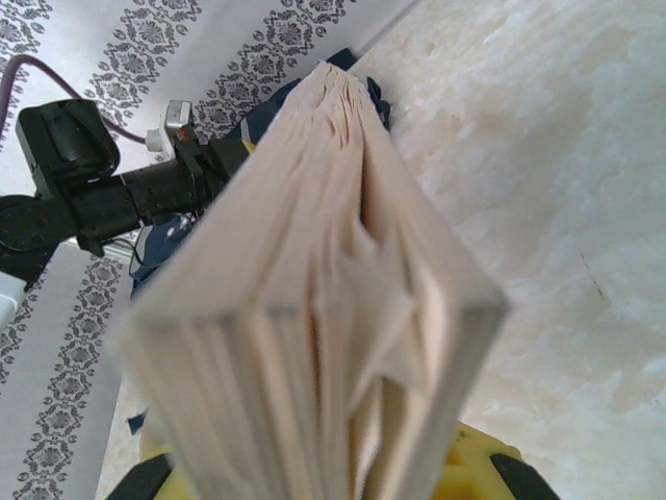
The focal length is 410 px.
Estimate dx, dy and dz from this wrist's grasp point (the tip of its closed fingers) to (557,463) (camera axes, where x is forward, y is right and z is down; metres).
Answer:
(0.121, 0.118, 0.075)

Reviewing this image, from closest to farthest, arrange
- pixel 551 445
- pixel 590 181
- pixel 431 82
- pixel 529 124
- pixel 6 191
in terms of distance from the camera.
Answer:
pixel 551 445, pixel 590 181, pixel 529 124, pixel 431 82, pixel 6 191

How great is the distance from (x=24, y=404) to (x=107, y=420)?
0.460 ft

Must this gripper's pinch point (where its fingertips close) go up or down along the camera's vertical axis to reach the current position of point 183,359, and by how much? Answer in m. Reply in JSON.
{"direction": "up", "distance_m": 0.021}

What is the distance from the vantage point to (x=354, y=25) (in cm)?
52.2

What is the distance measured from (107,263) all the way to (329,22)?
702 millimetres

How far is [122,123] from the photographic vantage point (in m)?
0.645

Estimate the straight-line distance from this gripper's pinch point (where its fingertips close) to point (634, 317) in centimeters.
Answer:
19.6

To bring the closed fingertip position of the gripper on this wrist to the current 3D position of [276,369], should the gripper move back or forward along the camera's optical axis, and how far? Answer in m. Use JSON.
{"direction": "back", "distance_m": 0.036}

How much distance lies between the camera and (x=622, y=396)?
0.203m

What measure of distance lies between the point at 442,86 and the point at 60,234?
36.1cm

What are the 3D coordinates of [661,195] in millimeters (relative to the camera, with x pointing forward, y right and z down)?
(220, 179, -32)

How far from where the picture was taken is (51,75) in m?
0.567

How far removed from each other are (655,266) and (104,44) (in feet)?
2.093

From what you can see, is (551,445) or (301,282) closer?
(301,282)

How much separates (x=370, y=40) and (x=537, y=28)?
26.0 cm

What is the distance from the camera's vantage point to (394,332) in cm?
6.2

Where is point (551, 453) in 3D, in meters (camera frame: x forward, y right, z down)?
(0.217, 0.117, 0.107)

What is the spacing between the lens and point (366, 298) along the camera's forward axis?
6.3 centimetres

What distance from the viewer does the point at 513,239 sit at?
0.276m

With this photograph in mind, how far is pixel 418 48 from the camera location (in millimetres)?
429

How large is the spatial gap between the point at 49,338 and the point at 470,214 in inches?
31.98

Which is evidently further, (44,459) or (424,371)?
(44,459)

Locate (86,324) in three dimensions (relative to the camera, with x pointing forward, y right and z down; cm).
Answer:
(82.4, -50.0, 14.2)

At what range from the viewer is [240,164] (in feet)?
1.388

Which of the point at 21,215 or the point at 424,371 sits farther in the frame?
the point at 21,215

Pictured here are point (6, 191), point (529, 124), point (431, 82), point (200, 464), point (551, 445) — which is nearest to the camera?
point (200, 464)
